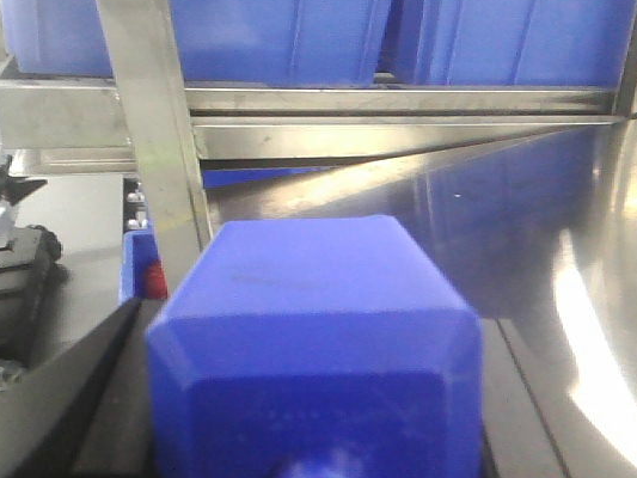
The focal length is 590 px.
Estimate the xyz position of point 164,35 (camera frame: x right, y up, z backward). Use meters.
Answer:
(-0.143, 0.190, -0.543)

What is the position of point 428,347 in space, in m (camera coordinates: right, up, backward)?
(0.013, -0.013, -0.069)

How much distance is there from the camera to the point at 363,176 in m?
0.662

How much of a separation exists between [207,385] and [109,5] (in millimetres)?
536

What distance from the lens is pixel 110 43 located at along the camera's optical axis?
53.8cm

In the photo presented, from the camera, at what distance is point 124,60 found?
54.7 cm

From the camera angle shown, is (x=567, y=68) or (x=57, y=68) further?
(x=567, y=68)

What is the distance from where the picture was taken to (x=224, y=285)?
0.084 m

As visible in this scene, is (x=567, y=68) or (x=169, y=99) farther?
(x=567, y=68)

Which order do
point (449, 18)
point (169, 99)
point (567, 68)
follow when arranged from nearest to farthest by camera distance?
point (169, 99)
point (449, 18)
point (567, 68)

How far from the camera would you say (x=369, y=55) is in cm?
75.7

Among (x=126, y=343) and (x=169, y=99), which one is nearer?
(x=126, y=343)

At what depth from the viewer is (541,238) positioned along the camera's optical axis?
0.544m

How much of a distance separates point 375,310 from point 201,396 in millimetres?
23

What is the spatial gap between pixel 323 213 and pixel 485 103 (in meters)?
0.298

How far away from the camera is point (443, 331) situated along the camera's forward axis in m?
0.070

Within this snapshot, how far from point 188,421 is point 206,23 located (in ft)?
2.150

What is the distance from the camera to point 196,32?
2.155 ft

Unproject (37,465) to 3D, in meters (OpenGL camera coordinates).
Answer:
(-0.031, -0.025, -0.065)

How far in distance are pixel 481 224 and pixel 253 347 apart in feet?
1.729

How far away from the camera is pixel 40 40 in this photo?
1.973ft

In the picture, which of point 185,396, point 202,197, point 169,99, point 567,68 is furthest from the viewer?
point 567,68

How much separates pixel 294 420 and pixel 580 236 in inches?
21.11
